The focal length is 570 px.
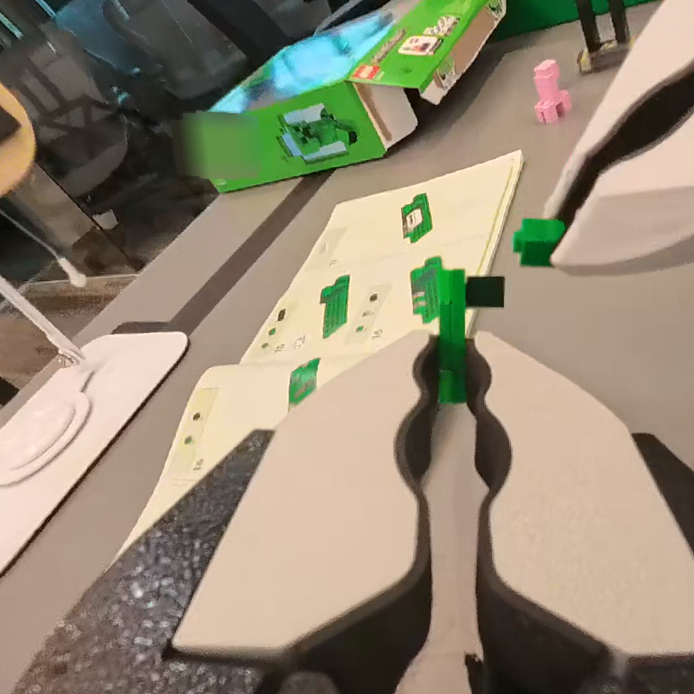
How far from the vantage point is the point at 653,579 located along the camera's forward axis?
0.064 metres

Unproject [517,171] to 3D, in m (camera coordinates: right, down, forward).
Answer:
(0.128, -0.127, 0.409)

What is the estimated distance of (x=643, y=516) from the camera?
0.072 metres

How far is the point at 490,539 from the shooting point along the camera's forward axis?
0.240 feet

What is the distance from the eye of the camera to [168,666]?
65 mm

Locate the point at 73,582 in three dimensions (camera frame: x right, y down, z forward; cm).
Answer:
(-14.6, 13.3, 34.9)

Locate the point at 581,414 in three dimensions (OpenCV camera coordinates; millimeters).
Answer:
(41, 12, 93)

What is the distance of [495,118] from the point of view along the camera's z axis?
0.506 metres

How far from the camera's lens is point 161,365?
0.483m

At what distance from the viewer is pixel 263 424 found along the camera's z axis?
335 mm

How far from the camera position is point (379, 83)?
0.511 metres

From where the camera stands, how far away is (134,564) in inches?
3.05
